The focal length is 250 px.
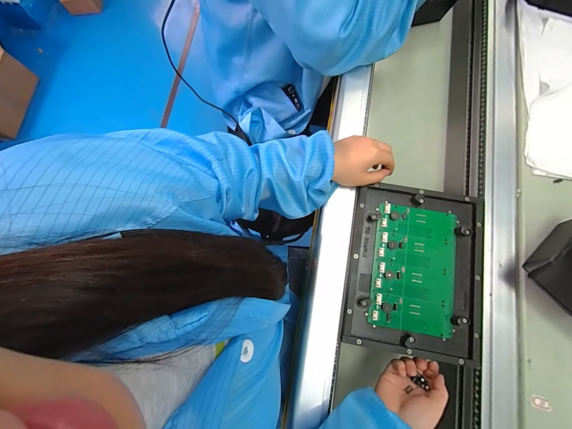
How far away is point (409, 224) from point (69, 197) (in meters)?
0.41

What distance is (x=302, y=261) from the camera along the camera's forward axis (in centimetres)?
57.8

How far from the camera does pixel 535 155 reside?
0.40 metres

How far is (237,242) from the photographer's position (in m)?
0.26

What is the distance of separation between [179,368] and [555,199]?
553 mm

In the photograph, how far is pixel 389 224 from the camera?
398 millimetres

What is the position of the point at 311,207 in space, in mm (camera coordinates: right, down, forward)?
(42, -12, 416)

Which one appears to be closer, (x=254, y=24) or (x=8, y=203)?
(x=8, y=203)

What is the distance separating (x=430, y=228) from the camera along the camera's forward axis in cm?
39.6

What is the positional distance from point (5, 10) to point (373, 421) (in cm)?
223.8

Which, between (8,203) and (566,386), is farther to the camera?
(566,386)

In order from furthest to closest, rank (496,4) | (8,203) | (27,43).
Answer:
(27,43) → (496,4) → (8,203)

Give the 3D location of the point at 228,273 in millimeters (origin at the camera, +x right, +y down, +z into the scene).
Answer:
(-49, 50, 214)

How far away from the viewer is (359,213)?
397 mm

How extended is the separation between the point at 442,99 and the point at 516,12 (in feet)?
0.56

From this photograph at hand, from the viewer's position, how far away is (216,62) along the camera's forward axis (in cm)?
63.4

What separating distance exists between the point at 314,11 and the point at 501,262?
467 millimetres

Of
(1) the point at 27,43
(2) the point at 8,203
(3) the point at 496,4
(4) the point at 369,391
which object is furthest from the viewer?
(1) the point at 27,43

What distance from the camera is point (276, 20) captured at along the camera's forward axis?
44.6 cm

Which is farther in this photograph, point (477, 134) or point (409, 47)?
point (409, 47)

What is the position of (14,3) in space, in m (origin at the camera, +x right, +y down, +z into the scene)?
(-1.357, -1.054, 1.259)

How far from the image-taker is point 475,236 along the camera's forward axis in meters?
0.39

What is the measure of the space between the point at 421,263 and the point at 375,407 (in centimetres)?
20.2
